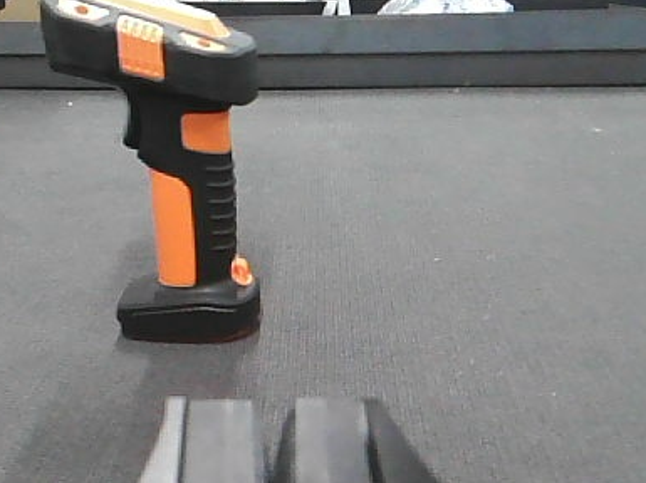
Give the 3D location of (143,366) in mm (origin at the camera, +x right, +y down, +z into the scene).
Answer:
(-91, 64, 413)

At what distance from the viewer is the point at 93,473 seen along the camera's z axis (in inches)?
13.31

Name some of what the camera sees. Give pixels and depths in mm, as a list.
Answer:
- scanner gun (175,178): 409 mm

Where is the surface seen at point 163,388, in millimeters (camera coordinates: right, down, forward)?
(-77, 71, 395)

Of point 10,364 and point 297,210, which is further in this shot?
point 297,210

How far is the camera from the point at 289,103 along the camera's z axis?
0.889 meters

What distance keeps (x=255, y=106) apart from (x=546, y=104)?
0.982ft

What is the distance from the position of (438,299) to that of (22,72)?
0.704 metres

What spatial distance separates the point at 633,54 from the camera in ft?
2.970

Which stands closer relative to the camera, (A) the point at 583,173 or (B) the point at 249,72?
(B) the point at 249,72

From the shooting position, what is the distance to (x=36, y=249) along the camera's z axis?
1.786 feet

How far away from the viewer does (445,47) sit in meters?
0.935

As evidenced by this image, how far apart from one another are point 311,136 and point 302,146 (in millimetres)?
29

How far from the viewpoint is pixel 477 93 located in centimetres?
90.5

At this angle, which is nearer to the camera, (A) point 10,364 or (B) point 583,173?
(A) point 10,364

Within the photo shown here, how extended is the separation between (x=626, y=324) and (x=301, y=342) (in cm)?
17.3

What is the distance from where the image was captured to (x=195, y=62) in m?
0.374

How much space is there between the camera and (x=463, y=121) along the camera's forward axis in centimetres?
80.7
